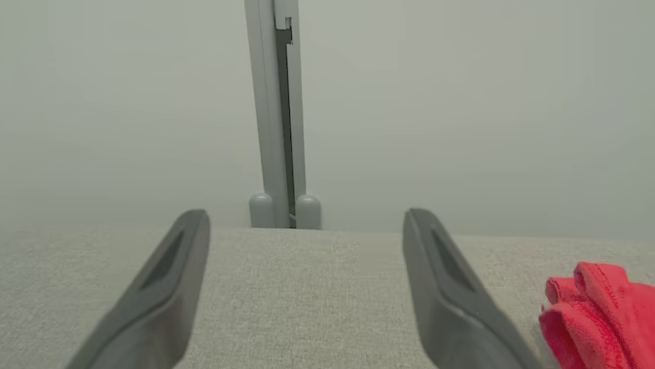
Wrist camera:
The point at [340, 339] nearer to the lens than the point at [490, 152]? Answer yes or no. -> yes
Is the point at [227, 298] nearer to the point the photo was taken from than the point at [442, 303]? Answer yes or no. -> no
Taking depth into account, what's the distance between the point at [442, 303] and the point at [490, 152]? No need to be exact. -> The distance is about 65 centimetres.
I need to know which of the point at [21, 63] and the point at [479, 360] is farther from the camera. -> My answer is the point at [21, 63].
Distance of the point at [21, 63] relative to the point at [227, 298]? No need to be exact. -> They're about 60 centimetres apart.
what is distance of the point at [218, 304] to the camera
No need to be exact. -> Roughly 32 centimetres.
